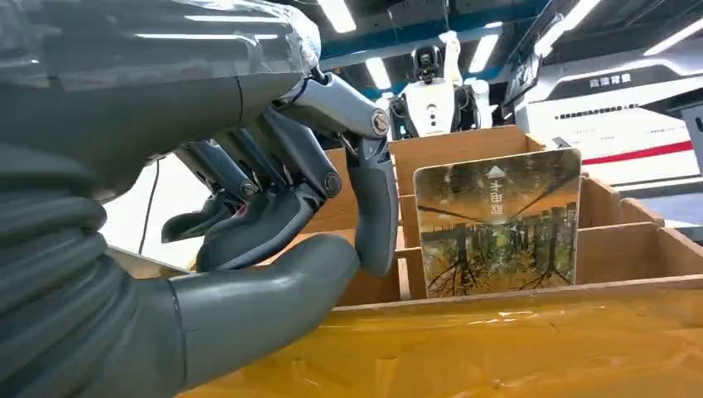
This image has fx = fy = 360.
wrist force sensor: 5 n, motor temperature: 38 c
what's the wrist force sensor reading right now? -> 5 n
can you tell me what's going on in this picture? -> a dark grey robot hand is reaching over an open cardboard box with dividers, and a printed card with a picture of trees is standing up in it. behind it there's a white and black humanoid robot in a big room with bright strip lights on the ceiling.
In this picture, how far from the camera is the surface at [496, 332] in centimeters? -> 8.9
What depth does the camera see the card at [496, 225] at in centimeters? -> 9.8
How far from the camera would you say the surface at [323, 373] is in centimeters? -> 9.9
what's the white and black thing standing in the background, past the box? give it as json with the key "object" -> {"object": "humanoid robot"}
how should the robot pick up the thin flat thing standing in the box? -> pinch it gently by its edges between the thumb and a finger so it doesn't bend.
